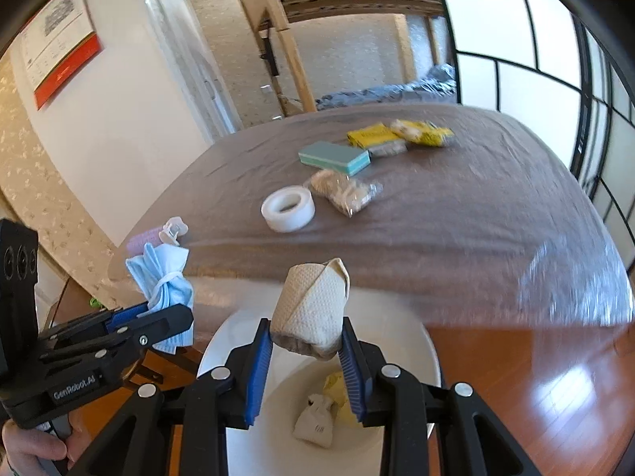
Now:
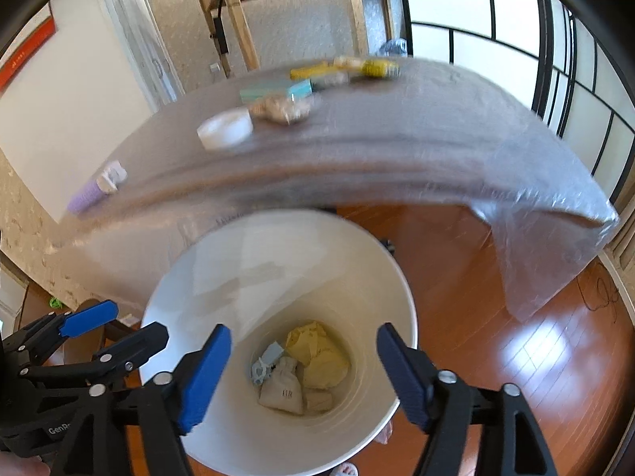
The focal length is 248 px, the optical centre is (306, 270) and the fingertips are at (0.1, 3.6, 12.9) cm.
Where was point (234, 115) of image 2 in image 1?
[295, 193]
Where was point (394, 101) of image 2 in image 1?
[449, 187]
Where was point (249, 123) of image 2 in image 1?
[311, 205]
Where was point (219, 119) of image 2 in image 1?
[281, 197]
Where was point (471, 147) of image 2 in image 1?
[514, 256]
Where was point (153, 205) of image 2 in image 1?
[219, 278]
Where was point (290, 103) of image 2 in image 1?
[352, 189]
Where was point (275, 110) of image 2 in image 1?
[337, 195]
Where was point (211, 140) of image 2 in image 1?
[275, 221]
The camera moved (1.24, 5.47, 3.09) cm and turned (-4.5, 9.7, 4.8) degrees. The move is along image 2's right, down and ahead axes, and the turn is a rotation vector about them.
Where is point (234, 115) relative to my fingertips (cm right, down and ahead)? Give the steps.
Match in image 1: (295, 193)
Lens distortion: too large to triangulate
Depth ≈ 19.4 cm
Right of the camera ≈ -6.8 cm
Down from the camera ≈ -14.7 cm
Offset = (right, down, depth) - fingertips = (-6.8, -14.7, 19.4) - (0.1, 3.6, 12.9) = (-6.9, -18.3, 6.5) cm
Would closing now pinch that exact spot? no
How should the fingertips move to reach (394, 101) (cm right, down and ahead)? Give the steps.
Match in image 1: (449, 187)
Lens distortion: too large to triangulate
Depth ≈ 18.8 cm
Right of the camera ≈ 8.6 cm
Down from the camera ≈ -16.4 cm
Offset = (right, down, depth) - fingertips = (8.6, -16.4, 18.8) - (0.1, 3.6, 12.9) = (8.5, -20.0, 5.9) cm
Would closing now pinch that exact spot? no
